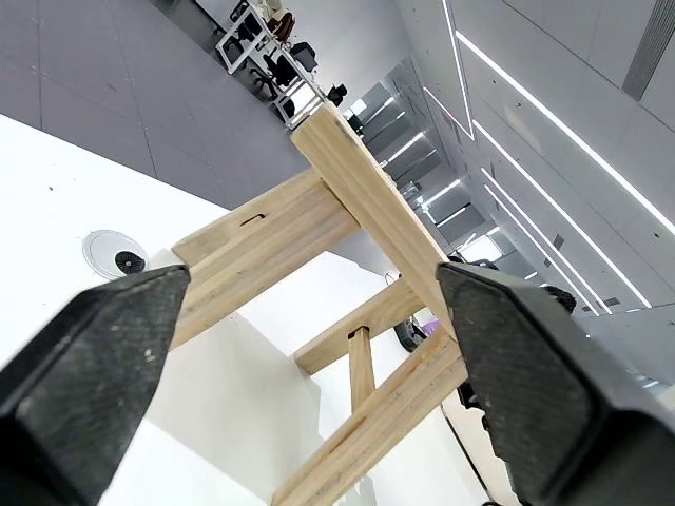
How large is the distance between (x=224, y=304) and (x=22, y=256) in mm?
142

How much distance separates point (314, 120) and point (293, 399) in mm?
291

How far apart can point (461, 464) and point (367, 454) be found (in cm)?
50.5

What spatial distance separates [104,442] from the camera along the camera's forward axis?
2.43 inches

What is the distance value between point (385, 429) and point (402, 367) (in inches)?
1.86

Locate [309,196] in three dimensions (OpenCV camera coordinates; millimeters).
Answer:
(-17, -47, 215)

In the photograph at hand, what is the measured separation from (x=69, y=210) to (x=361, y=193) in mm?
251

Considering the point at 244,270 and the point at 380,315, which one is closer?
the point at 244,270

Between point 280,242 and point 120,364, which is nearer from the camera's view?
point 120,364

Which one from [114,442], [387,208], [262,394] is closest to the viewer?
[114,442]

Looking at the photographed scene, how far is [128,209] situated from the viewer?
12.76 inches

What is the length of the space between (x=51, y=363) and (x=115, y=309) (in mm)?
15

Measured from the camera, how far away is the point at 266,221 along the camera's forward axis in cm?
22.2

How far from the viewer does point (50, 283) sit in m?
0.226

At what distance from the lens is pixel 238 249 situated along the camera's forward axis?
225 mm

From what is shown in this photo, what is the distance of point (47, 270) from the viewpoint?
9.07 inches

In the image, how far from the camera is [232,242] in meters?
0.226

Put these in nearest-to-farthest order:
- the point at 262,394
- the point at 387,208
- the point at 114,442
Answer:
the point at 114,442, the point at 387,208, the point at 262,394

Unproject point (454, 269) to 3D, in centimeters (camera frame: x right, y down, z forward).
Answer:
(3.2, 0.1, 8.5)

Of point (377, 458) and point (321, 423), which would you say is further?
point (321, 423)

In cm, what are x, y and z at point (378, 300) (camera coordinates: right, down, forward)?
(4.9, 4.0, 36.2)

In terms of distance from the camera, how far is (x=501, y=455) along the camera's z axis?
68mm

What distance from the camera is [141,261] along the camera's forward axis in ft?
0.980
